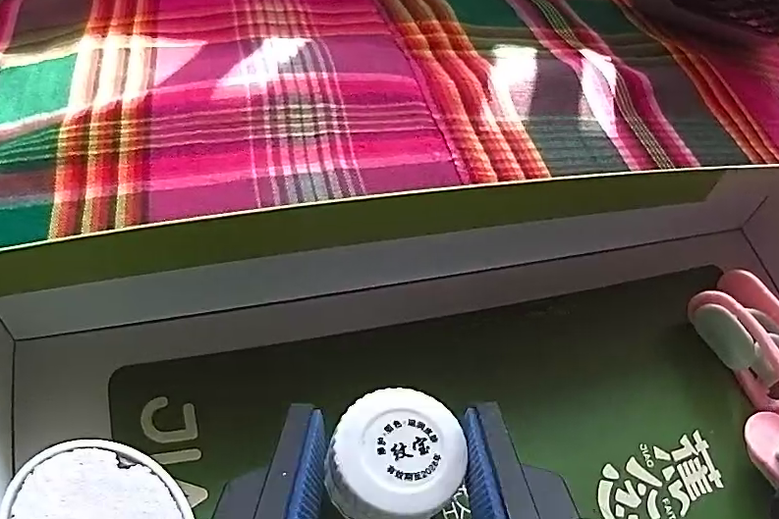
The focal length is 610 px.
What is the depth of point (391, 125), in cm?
20.1
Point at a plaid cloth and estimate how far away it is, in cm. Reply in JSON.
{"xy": [293, 71], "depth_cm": 21.0}
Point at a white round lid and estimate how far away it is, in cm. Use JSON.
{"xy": [93, 509], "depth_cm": 8.4}
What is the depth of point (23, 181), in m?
0.161
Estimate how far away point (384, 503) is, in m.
0.107
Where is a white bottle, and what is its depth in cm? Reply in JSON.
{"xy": [396, 470], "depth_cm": 11.1}
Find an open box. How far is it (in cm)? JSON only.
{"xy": [764, 213], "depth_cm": 18.5}
